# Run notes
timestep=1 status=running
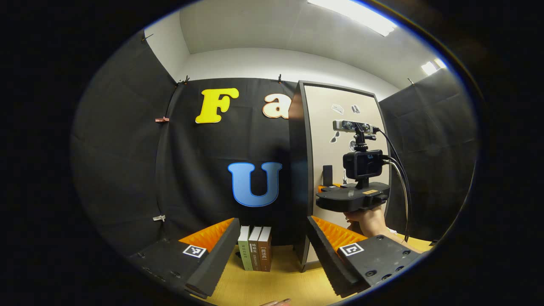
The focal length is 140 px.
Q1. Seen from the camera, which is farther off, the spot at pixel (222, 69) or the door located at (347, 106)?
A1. the spot at pixel (222, 69)

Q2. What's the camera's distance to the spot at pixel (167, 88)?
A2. 65 centimetres

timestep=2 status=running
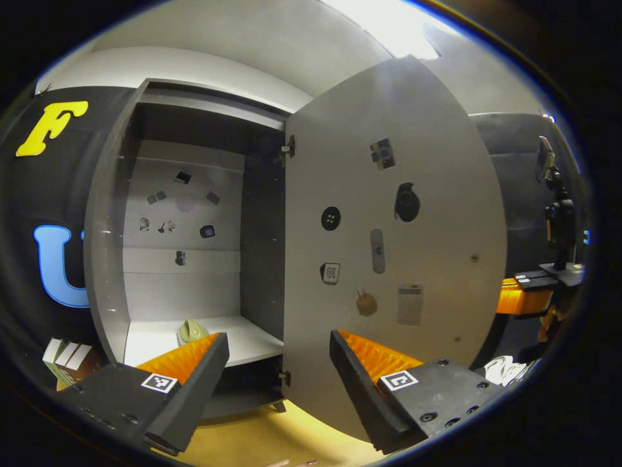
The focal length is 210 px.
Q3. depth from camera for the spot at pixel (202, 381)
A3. 7 centimetres

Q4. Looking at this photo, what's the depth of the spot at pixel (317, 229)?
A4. 35 centimetres

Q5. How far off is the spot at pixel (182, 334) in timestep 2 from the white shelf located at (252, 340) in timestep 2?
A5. 17 centimetres

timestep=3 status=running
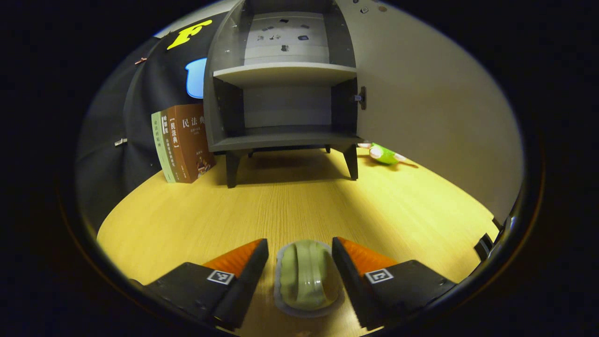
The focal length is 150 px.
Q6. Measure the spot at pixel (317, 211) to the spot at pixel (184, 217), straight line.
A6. 28 centimetres

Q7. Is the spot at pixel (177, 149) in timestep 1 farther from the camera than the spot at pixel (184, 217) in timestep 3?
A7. yep

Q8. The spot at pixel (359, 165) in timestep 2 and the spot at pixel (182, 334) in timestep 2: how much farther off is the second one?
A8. 6 centimetres

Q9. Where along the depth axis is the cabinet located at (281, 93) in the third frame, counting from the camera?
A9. 48 centimetres

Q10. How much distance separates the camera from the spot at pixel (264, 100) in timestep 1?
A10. 89 centimetres

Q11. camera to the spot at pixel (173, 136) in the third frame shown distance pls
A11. 30 centimetres

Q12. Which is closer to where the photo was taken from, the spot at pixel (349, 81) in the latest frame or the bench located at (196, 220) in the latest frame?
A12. the bench located at (196, 220) in the latest frame

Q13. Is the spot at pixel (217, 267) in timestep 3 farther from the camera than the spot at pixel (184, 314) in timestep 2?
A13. nope

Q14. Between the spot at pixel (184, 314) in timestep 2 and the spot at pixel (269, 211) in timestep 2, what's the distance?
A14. 42 centimetres

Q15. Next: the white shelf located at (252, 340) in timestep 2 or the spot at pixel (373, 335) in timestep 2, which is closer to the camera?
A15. the spot at pixel (373, 335) in timestep 2

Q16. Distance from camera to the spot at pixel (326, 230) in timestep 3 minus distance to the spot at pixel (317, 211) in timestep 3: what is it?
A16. -5 centimetres

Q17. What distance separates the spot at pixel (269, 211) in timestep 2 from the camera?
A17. 49 centimetres

